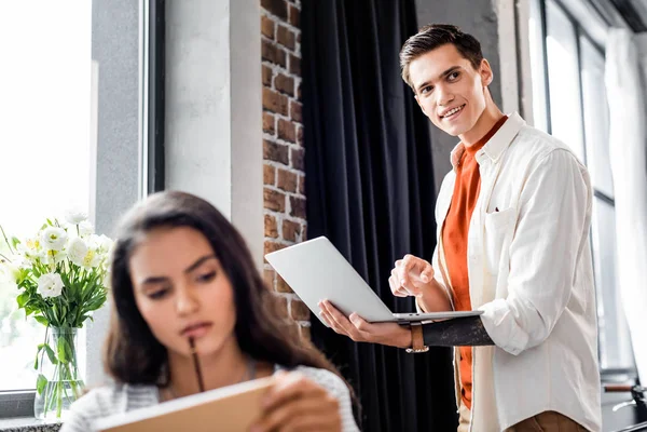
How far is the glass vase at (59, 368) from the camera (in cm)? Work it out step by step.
Edges: (60, 327), (58, 419)
True span ≈ 21.1 cm
Apparent span = √((60 − 58)² + (419 − 327)²) = 92 px
Focal length ≈ 800 px
Distance from the camera = focal length × true span / apparent span = 800 × 21.1 / 92 = 183.5 cm
